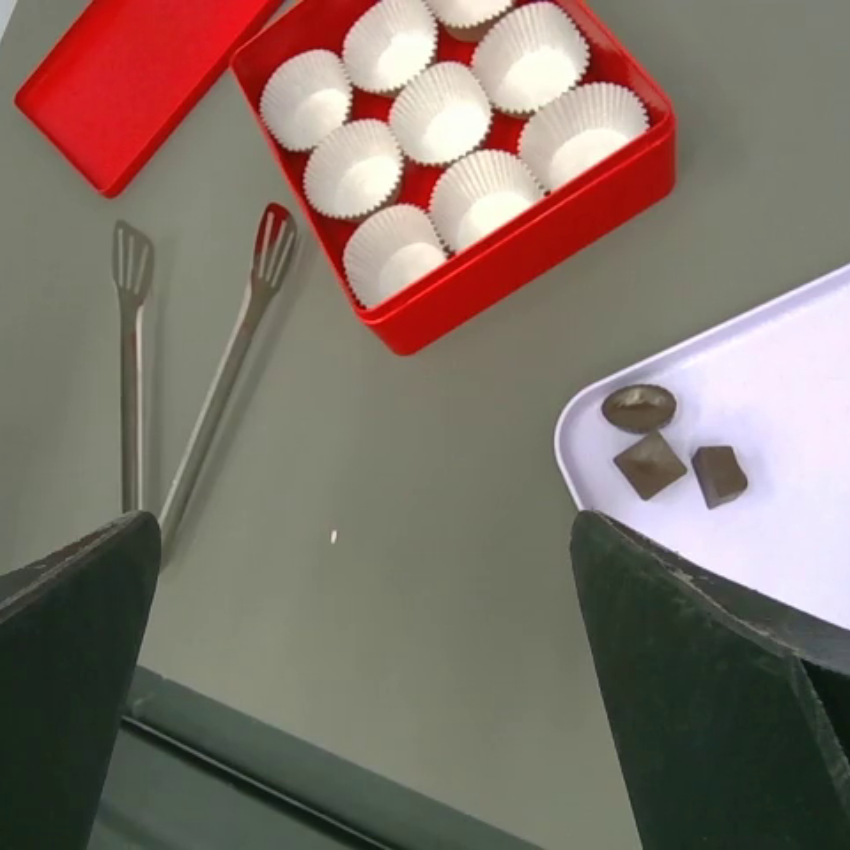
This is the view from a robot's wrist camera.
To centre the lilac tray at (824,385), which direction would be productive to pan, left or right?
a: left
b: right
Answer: b: right
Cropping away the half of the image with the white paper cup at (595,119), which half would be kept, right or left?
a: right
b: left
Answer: b: left
